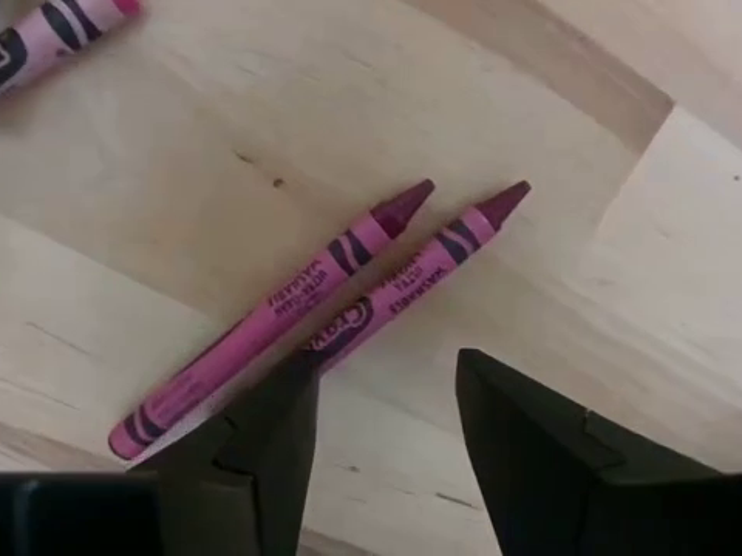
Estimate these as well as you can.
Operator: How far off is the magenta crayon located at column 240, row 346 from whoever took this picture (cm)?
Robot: 10.7 centimetres.
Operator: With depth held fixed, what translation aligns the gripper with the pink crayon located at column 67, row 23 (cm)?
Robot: 6.1 centimetres left, 6.8 centimetres up.
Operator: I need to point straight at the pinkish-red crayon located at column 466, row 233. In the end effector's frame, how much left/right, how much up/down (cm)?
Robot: 1.5 centimetres right, 2.8 centimetres up.
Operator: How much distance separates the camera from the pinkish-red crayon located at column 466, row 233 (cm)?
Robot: 10.6 centimetres.
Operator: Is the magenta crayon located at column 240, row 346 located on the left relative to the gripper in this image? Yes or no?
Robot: Yes.
